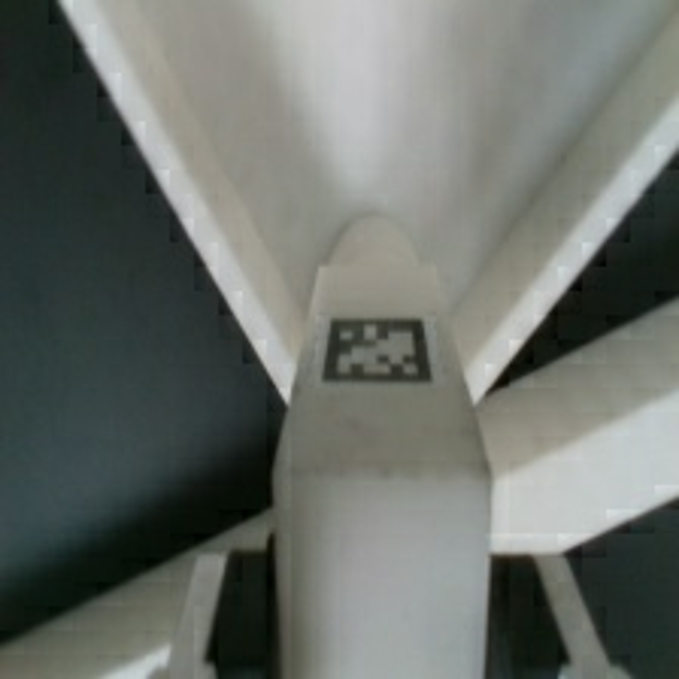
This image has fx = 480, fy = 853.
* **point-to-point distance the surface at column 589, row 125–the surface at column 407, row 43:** 2.4 inches
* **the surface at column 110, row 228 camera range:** 6.2 inches
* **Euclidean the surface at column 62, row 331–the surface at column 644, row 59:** 7.7 inches
